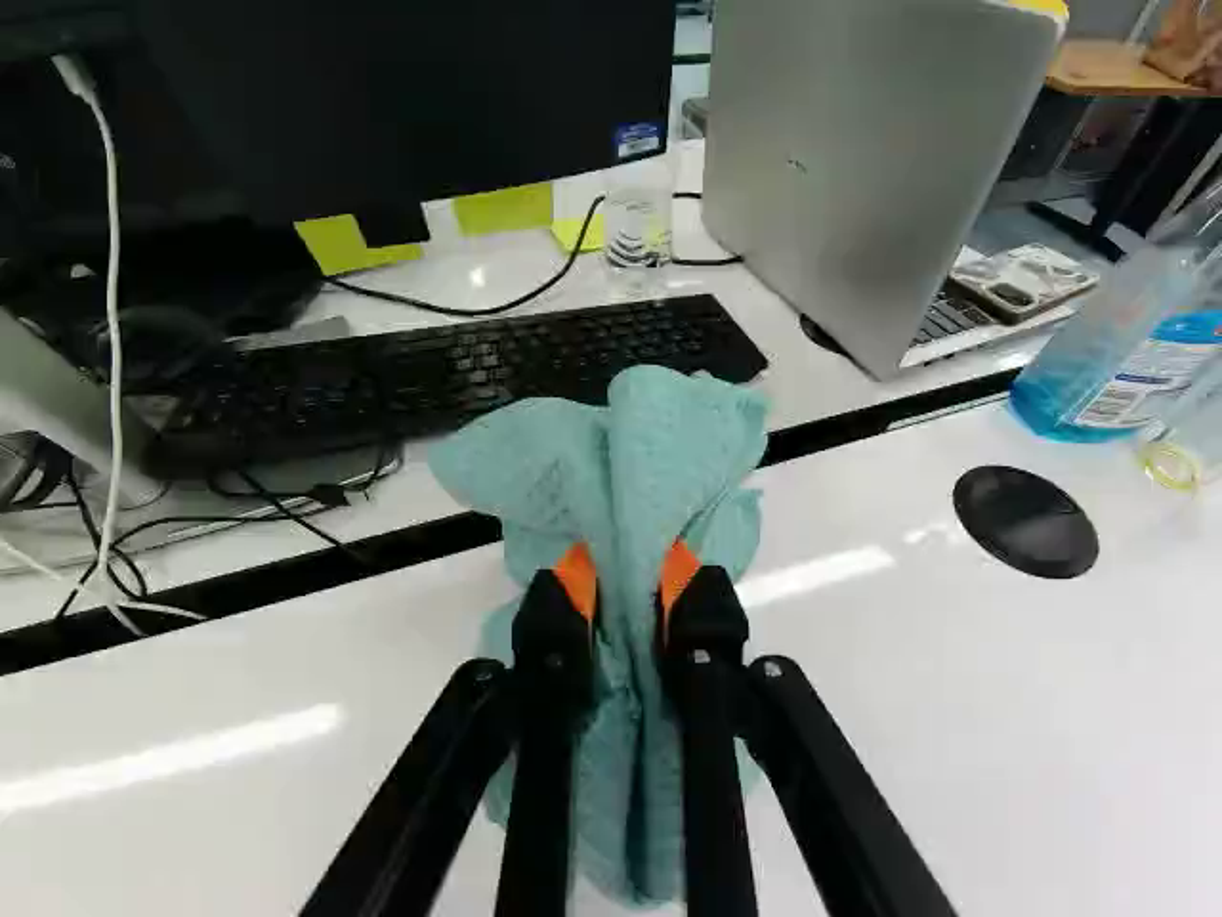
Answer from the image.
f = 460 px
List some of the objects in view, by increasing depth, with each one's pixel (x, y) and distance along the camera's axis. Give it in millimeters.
- black computer monitor: [275, 111], 223 mm
- silver laptop: [854, 148], 320 mm
- black keyboard: [239, 409], 320 mm
- yellow sticky note: [338, 245], 334 mm
- yellow sticky note: [522, 207], 364 mm
- black keyboard: [949, 312], 413 mm
- smartphone: [1016, 285], 425 mm
- yellow sticky note: [566, 232], 536 mm

